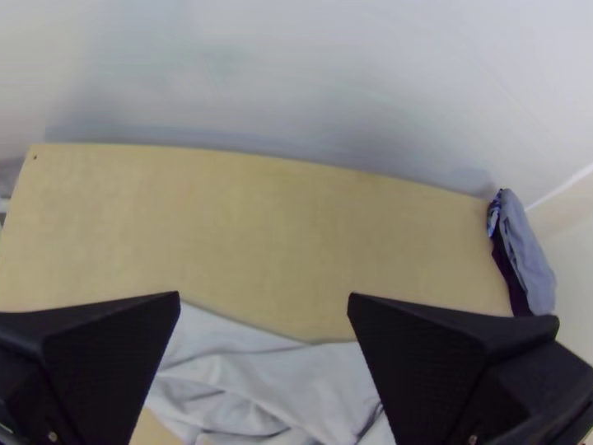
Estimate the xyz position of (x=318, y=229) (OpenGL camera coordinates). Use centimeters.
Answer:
(3.2, -1.0, -41.5)

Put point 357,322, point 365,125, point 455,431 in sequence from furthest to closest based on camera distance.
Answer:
point 365,125 > point 357,322 > point 455,431

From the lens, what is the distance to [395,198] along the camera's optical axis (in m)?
0.488

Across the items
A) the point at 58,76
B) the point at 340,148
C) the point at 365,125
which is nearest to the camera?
the point at 58,76

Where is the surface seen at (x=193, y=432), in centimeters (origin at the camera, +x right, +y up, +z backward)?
(-11.7, -25.7, -25.9)

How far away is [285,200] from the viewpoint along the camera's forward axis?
1.364 ft

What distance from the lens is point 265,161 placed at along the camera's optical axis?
43.1 cm

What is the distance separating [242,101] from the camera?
1.375ft

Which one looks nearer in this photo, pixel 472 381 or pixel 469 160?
pixel 472 381

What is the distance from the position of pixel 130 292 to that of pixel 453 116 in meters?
0.610

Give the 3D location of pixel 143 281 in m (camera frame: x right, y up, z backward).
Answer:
(-0.189, -0.074, -0.312)

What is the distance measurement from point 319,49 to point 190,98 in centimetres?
21.3

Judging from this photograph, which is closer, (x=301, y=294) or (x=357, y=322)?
(x=357, y=322)

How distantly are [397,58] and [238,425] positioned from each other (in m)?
0.543

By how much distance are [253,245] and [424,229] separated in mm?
314

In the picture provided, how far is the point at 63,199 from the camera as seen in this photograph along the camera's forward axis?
308mm

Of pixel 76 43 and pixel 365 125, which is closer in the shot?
pixel 76 43

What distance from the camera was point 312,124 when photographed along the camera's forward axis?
0.483 m

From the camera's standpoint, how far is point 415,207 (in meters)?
0.498

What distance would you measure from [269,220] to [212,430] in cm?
29.4

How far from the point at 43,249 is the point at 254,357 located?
0.328m

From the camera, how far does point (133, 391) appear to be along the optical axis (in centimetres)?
6.2

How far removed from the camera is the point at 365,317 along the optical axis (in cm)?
9.6
